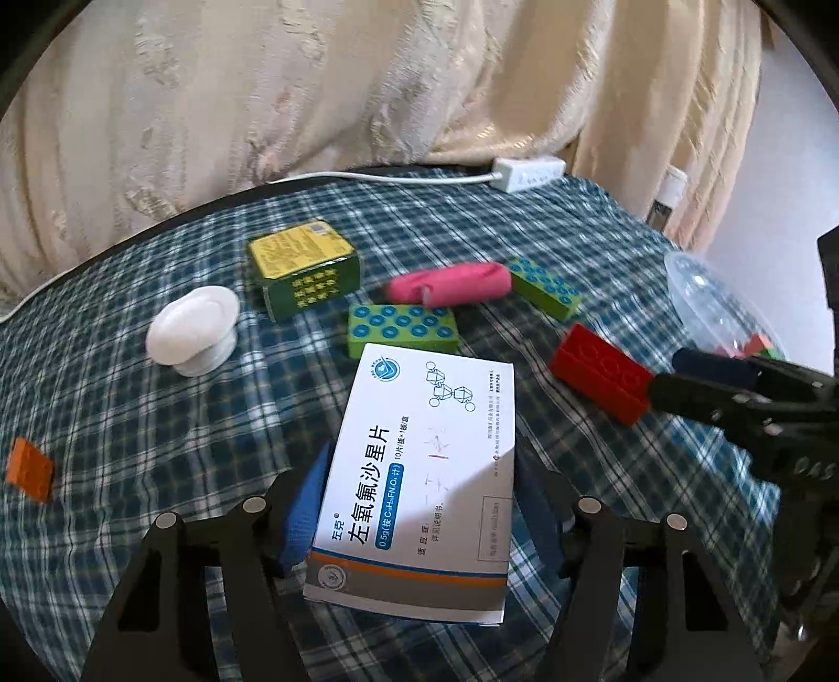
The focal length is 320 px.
In the camera view, does sliding the white cap located at (x=190, y=334) toward the pink roll located at (x=467, y=283) mean moving it left or right?
=> right
From the camera's view, which side of the pink roll located at (x=467, y=283) should I push, right or left, to slide it away from the white cap located at (x=190, y=334)?
=> left
